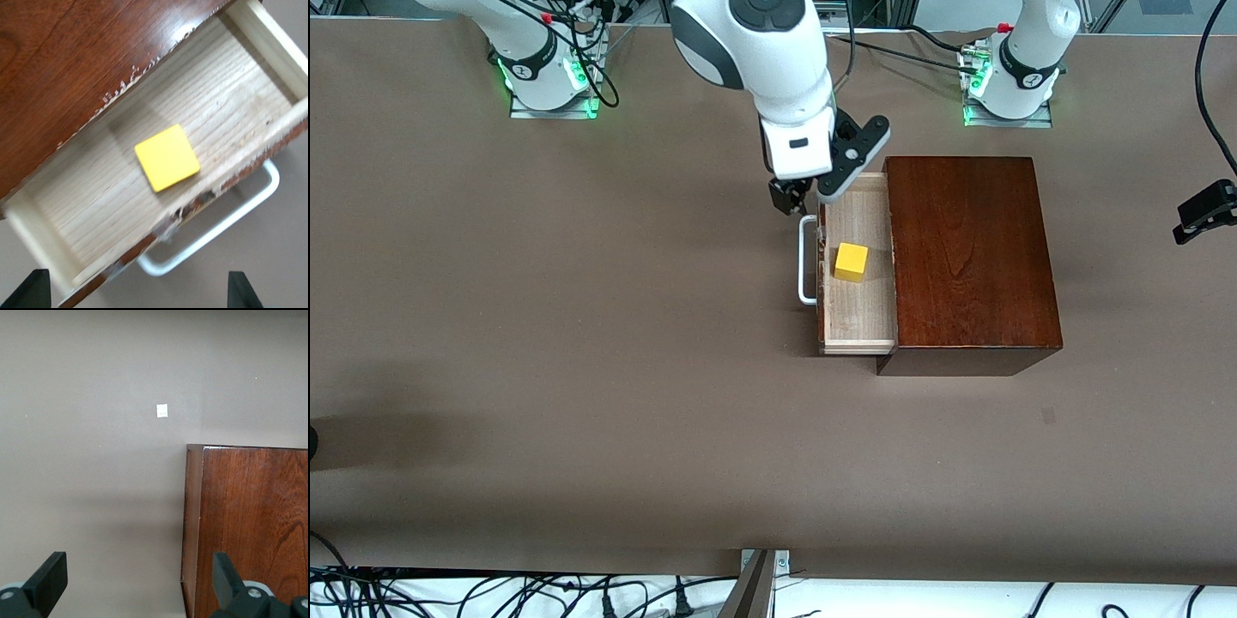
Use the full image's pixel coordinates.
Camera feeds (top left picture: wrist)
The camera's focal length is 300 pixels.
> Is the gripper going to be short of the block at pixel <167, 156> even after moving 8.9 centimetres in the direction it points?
yes
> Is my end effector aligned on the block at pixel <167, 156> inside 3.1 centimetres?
no
